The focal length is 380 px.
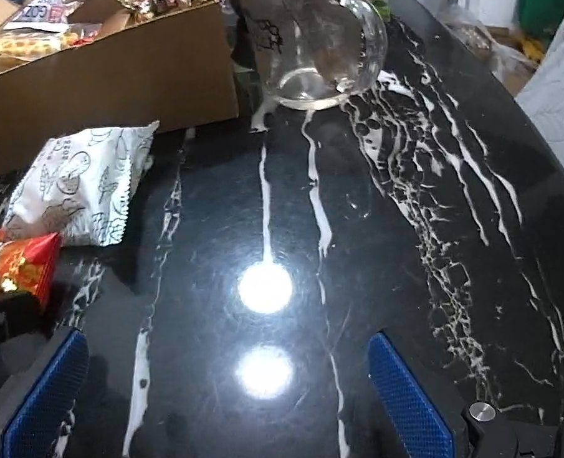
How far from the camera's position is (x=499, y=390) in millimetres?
137

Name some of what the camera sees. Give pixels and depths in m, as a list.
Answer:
- red packet [19, 267]: 0.154 m

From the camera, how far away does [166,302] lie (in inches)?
6.94

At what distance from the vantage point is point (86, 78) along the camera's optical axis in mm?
207

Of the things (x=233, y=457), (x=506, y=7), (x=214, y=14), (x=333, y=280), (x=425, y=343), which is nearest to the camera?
(x=233, y=457)

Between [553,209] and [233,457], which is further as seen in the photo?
[553,209]

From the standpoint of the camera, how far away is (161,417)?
0.141m

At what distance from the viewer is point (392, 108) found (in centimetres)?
26.1

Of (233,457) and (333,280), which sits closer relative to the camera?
(233,457)

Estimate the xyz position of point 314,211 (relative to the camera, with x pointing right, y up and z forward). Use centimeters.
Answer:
(1.7, 0.9, 20.6)

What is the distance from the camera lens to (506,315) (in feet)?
0.519

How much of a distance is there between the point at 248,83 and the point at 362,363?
23.2 centimetres

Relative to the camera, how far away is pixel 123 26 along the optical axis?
297 millimetres

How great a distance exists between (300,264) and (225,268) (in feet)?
0.119

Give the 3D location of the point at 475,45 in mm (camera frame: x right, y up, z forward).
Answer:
(888, 791, 1409)

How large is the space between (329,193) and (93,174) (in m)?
0.129

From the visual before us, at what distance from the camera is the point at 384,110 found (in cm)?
26.0

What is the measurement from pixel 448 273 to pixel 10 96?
286 mm
